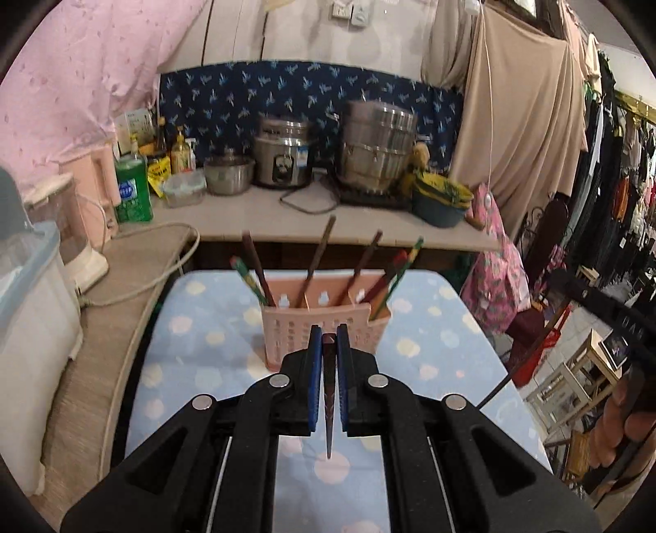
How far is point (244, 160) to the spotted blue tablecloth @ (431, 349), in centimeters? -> 81.2
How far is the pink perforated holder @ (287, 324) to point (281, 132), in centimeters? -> 71.7
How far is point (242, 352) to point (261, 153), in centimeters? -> 70.0
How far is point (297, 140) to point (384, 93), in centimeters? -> 52.4
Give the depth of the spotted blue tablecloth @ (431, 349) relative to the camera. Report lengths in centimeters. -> 44.0
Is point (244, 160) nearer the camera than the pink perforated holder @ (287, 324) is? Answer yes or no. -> No.
